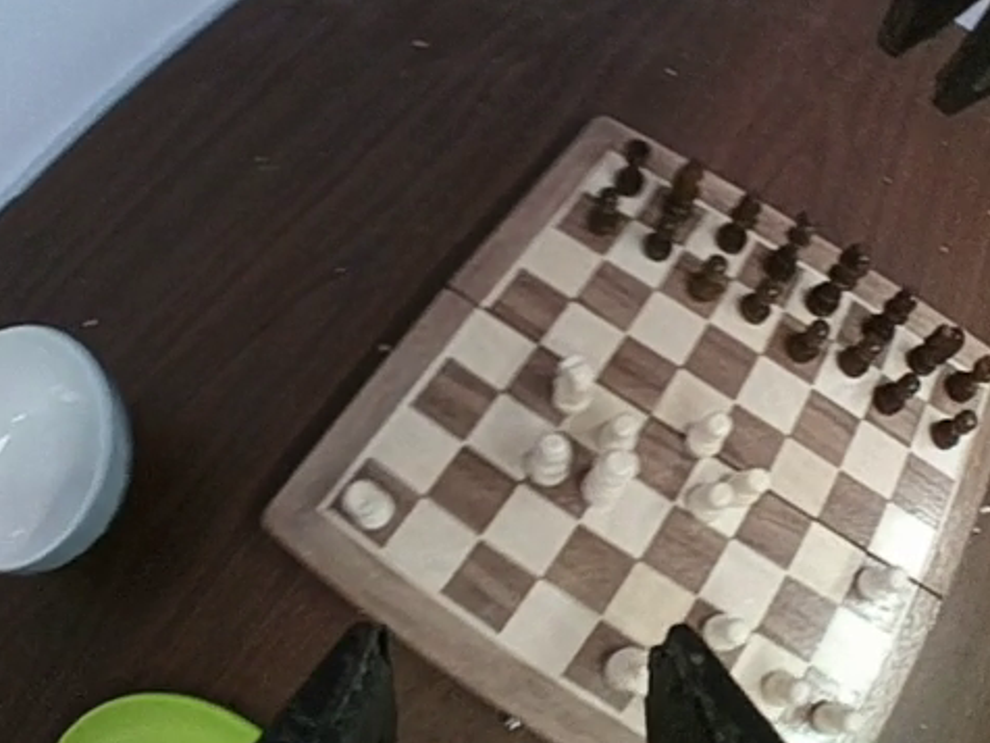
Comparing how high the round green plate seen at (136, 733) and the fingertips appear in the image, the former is lower.
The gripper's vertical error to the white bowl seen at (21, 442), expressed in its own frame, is 4 inches down.
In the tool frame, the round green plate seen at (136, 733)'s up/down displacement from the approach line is 8 inches down.
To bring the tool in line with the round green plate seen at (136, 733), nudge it left.
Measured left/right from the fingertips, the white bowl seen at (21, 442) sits 10 inches to the left.
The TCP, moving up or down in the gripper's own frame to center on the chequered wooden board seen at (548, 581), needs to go 5 inches down.
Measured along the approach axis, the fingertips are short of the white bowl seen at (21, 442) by 7 inches.
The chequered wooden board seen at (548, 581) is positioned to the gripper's right.
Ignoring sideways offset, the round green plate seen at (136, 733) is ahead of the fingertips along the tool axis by 3 inches.
